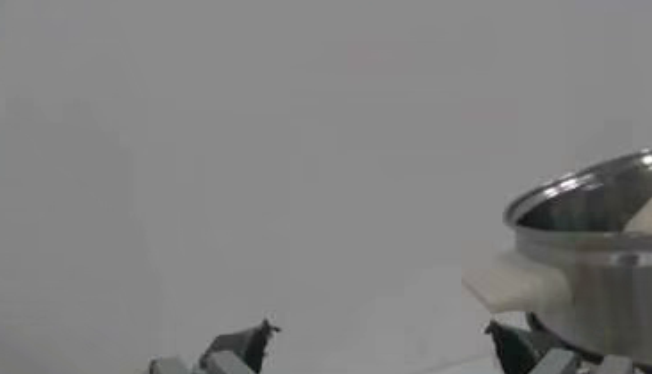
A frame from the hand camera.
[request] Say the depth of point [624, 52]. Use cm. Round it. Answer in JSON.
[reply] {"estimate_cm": 70}
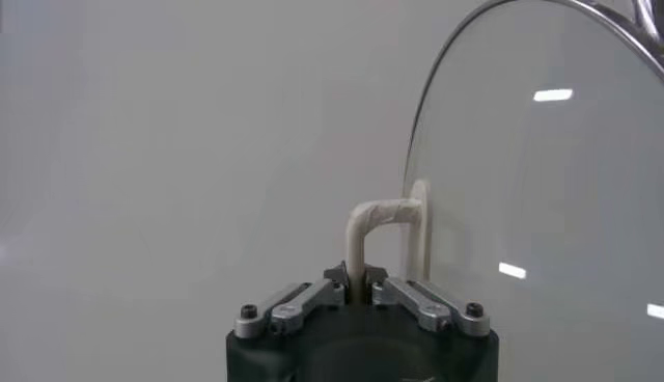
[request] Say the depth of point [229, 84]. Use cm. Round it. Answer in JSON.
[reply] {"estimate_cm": 62}
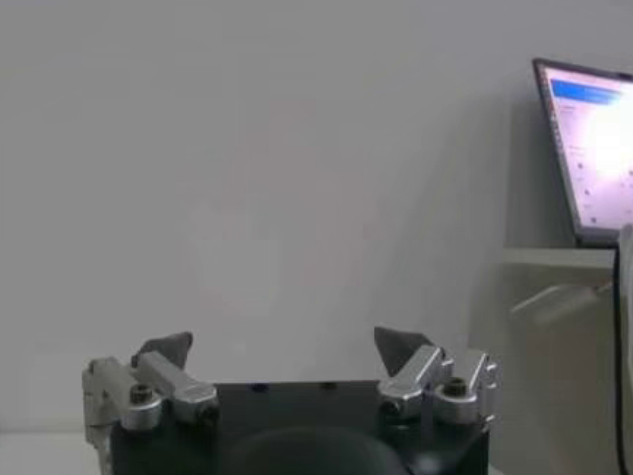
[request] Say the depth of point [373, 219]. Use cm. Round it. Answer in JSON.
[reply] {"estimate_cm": 60}
